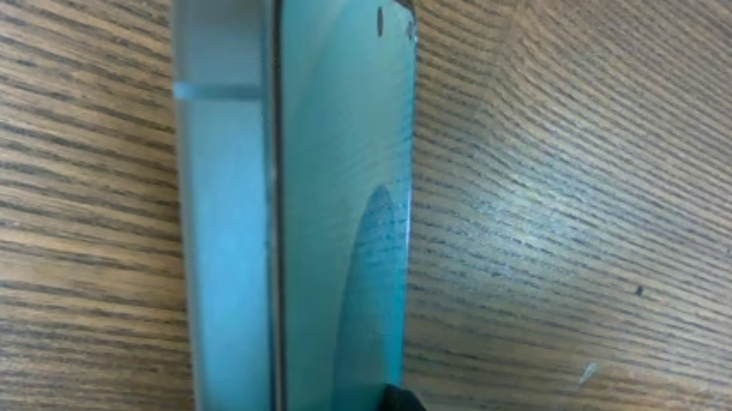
Measured from the camera, the farther of the spot at pixel 573,339 and the spot at pixel 182,290 is the spot at pixel 573,339.
Measured from the camera, the farther of the spot at pixel 679,408 and the spot at pixel 36,139 is the spot at pixel 679,408.
The spot at pixel 72,249 and the spot at pixel 679,408 sit about 0.182 m from each other.
The camera sees the spot at pixel 184,374 at a depth of 0.098 m.
The real-world distance between the spot at pixel 184,374 and the spot at pixel 134,387 is approximately 0.009 m.
In this image, the depth of the spot at pixel 72,249 is roughly 0.085 m.
The image puts the spot at pixel 134,387 at a depth of 0.094 m.
